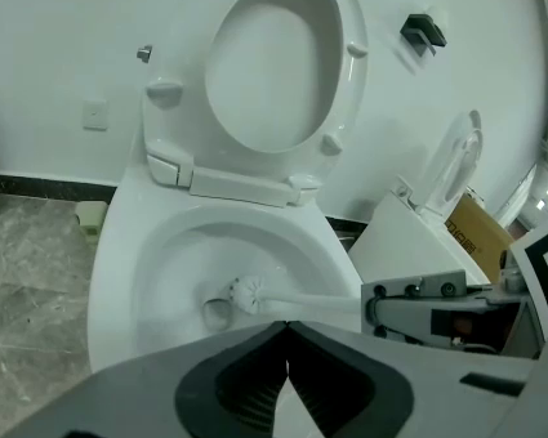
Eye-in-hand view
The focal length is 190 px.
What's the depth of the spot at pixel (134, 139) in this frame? 26.8 cm
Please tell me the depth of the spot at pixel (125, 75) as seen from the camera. 42.4 cm
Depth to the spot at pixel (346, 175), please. 94.2 cm
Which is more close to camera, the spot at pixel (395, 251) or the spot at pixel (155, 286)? The spot at pixel (155, 286)
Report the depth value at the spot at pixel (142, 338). 14.4 cm
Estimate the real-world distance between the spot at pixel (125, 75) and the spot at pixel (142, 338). 68.3 cm
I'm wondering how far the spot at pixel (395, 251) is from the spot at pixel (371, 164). 46.5 cm
